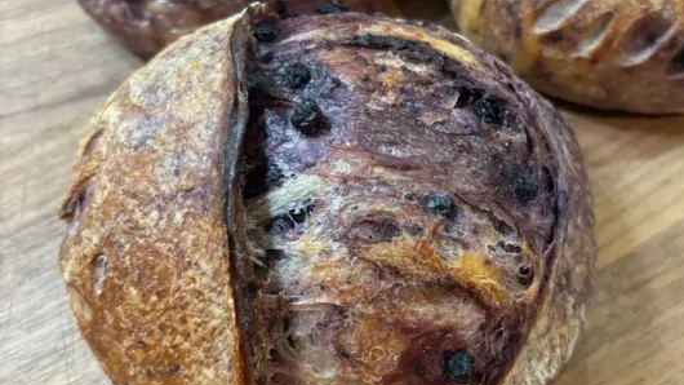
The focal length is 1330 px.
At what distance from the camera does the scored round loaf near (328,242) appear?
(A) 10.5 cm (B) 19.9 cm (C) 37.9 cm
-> (C) 37.9 cm
